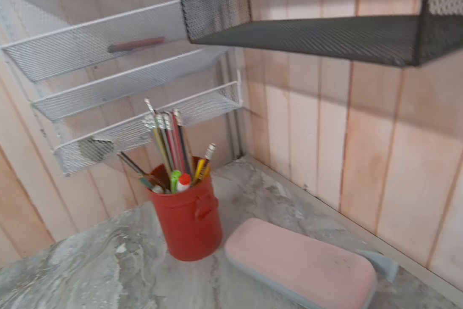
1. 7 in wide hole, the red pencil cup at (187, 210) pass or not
Yes.
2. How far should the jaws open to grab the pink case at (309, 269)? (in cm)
7.3 cm.
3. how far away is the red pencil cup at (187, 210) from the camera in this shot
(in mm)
380 mm.
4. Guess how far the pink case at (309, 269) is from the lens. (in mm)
323 mm.
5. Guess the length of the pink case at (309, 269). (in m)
0.172 m.
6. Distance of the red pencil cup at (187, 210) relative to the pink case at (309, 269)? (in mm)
164 mm.
